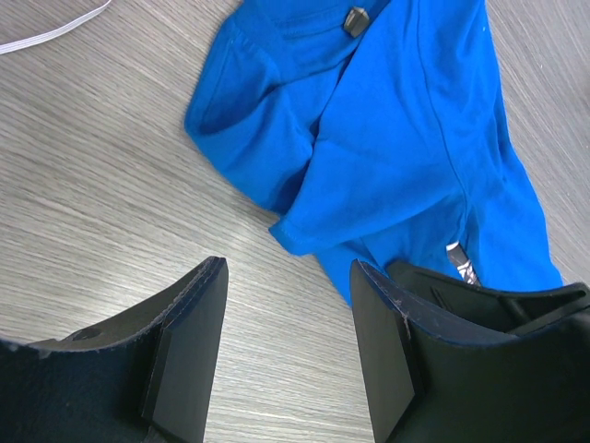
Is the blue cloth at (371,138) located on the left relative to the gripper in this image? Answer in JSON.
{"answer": false}

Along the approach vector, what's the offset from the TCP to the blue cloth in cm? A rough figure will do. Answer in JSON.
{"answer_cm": 13}

